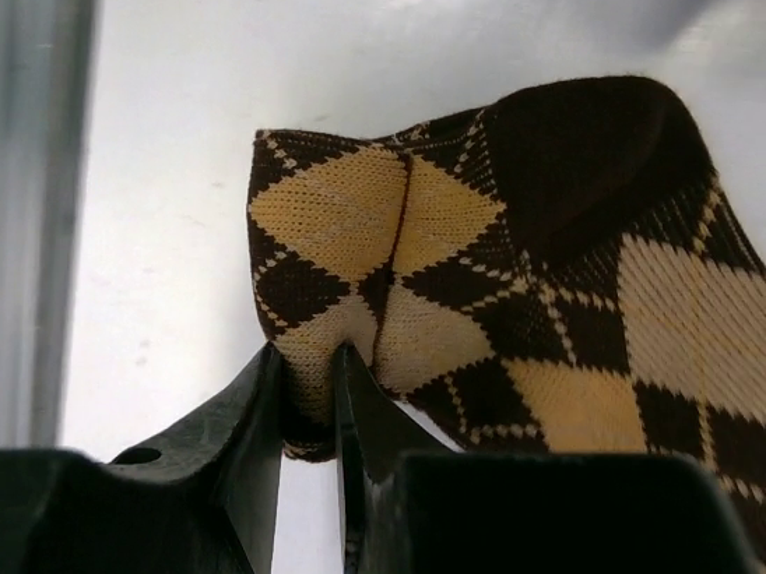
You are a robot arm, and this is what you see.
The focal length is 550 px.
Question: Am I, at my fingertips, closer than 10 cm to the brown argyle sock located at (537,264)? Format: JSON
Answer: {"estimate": true}

